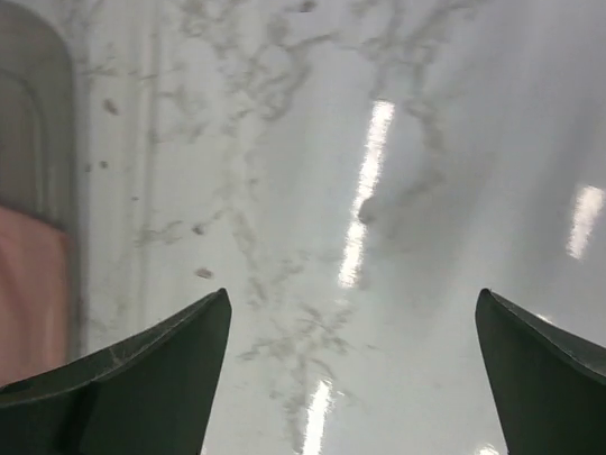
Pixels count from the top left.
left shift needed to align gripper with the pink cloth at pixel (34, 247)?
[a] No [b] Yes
b

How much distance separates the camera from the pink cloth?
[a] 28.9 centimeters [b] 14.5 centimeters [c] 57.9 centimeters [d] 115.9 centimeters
a

